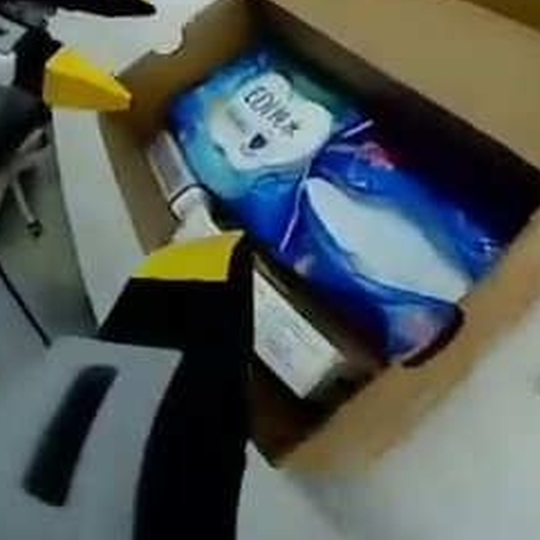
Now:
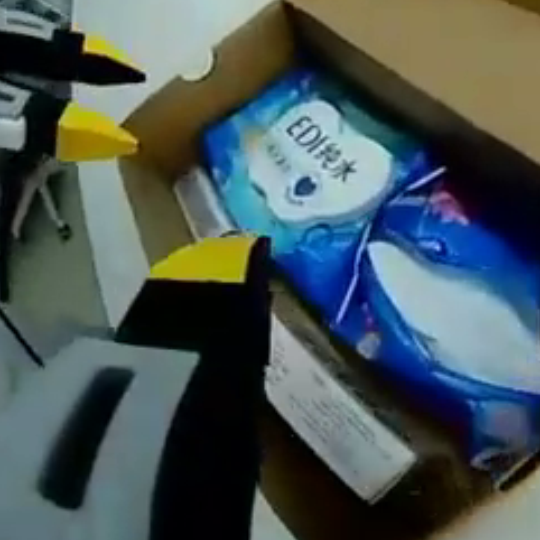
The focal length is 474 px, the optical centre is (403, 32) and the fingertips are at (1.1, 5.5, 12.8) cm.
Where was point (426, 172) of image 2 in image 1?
[357, 123]
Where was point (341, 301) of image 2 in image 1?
[284, 233]
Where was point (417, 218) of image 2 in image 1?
[350, 162]
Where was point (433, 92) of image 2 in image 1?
[373, 63]
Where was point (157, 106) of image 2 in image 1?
[135, 74]
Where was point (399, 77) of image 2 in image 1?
[345, 50]
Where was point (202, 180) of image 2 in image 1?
[170, 142]
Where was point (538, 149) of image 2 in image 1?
[459, 106]
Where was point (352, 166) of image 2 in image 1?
[298, 125]
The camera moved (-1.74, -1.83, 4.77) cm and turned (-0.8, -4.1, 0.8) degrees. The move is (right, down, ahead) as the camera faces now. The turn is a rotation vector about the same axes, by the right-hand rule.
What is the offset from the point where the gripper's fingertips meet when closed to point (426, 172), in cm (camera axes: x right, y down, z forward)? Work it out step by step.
Match in image 1: (357, 123)
Lens distortion: small
Without the rotation = (357, 123) rotated by (0.8, 4.1, -0.8) degrees = (392, 116)
Disparity in y = 116 − 172 = -56 px
Pixels from centre = 116 − 32 = 84 px
Depth = (focal length × move down − pixels from centre × move ahead) ÷ disparity = (474 × (-1.83) − 84 × 4.77) ÷ (-56) = (-867.42 − 400.68) ÷ (-56) = -1268.1 ÷ (-56) = 22.6 cm
Right of the camera ≈ 1.1 cm
Down from the camera ≈ 6.9 cm
From the fingertips = (right, down, depth) − fingertips = (1.1, 6.9, 22.6) − (1.1, 5.5, 12.8) = (0.0, 1.4, 9.8) cm
Between the fingers? no
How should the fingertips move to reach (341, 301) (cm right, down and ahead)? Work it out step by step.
Match in image 1: (284, 233)
Lens distortion: too large to triangulate
Depth ≈ 19.3 cm
Right of the camera ≈ -2.9 cm
Down from the camera ≈ 12.5 cm
From the fingertips = (right, down, depth) − fingertips = (-2.9, 12.5, 19.3) − (1.1, 5.5, 12.8) = (-4.0, 7.0, 6.5) cm
Between the fingers? no
